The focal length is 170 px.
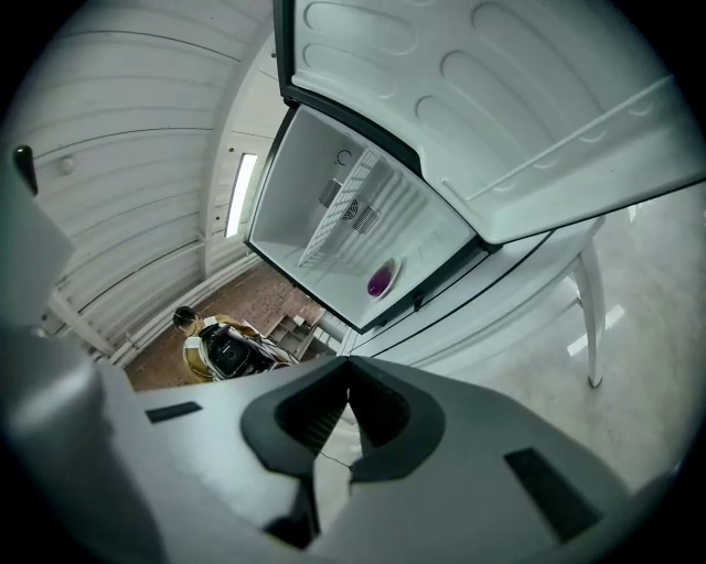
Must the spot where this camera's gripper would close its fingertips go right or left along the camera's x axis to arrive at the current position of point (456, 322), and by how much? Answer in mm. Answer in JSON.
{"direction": "right", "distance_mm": 188}

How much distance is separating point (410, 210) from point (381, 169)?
15.4cm

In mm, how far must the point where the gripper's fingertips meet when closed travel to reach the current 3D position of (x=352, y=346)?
519

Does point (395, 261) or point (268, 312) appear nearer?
point (395, 261)

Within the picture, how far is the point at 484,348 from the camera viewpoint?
0.672ft

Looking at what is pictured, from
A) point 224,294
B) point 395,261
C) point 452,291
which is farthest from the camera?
point 224,294

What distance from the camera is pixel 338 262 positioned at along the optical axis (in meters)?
0.61

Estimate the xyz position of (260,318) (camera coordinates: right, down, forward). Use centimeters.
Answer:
(-179.0, 76.9, 291.5)

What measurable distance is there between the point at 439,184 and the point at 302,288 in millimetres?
416

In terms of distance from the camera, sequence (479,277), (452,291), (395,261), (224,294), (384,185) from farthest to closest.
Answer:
(224,294), (395,261), (384,185), (452,291), (479,277)

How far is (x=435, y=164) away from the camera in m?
0.17

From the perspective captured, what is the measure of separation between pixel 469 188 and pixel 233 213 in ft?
8.28

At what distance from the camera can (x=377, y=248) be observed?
57.2 cm

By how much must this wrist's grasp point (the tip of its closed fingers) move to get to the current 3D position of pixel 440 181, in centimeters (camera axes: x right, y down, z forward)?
(11.2, -17.2, 6.5)

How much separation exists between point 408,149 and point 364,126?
7.3cm

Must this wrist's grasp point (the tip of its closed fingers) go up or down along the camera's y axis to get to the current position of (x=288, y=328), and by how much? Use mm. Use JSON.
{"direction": "down", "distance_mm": 926}

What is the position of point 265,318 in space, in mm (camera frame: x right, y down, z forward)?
(-1722, 776, 2964)

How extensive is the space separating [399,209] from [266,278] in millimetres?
3637

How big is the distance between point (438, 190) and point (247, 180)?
232.6 centimetres

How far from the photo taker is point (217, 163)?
1.28 m

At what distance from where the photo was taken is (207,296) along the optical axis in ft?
8.24

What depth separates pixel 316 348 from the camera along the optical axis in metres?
2.99

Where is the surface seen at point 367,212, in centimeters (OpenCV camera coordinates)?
(4.5, -21.7, 51.7)

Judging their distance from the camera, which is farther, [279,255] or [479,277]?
[279,255]

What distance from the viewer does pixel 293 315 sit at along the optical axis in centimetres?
330.8

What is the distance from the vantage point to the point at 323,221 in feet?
1.30

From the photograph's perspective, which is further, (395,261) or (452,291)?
(395,261)
